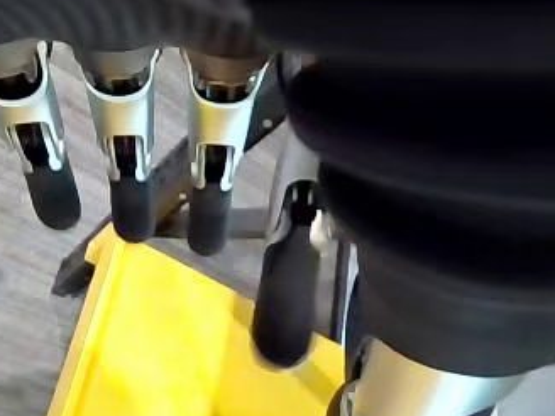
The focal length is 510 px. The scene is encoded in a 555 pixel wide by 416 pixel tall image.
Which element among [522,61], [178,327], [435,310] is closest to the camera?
[522,61]

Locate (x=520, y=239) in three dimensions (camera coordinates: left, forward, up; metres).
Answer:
(-0.032, 0.071, -0.005)

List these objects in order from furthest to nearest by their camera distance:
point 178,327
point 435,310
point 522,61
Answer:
point 178,327, point 435,310, point 522,61

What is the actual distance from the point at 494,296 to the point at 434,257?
1.0 cm

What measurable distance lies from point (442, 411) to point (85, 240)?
2.025 feet

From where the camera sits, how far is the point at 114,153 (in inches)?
6.87

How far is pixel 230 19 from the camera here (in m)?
0.074

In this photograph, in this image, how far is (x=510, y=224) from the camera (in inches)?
2.85

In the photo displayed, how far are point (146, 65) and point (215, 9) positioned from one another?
87 millimetres

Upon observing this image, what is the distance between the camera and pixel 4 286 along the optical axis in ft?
1.913

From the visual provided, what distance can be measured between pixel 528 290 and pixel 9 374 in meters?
0.609

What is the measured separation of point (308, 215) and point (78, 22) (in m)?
0.104

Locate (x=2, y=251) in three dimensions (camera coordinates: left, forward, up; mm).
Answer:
(339, 600, -52)

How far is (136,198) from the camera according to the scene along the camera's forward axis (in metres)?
0.185

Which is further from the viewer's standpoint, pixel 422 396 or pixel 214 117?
pixel 214 117

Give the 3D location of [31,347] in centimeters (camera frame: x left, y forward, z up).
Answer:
(29.6, 57.1, -16.6)

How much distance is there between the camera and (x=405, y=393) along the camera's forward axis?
0.113 m

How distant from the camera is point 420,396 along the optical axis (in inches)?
4.34

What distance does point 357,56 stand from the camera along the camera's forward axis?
0.060 metres

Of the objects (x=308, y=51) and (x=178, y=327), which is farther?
(x=178, y=327)

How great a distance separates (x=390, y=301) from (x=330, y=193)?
2.5 centimetres

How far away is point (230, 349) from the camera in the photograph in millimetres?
506

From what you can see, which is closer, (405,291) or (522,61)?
(522,61)
